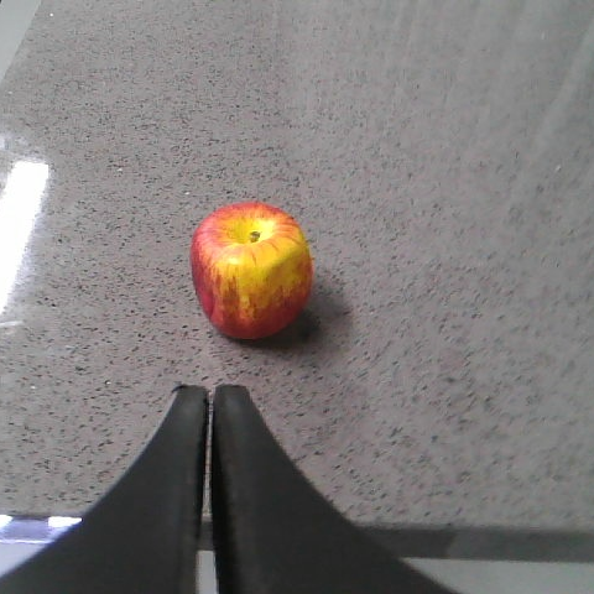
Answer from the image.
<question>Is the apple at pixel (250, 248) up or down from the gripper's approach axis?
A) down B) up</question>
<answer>A</answer>
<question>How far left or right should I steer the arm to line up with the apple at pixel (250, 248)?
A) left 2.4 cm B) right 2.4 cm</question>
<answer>B</answer>
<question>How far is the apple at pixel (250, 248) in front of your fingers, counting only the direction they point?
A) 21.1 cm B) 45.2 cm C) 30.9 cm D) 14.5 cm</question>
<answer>A</answer>
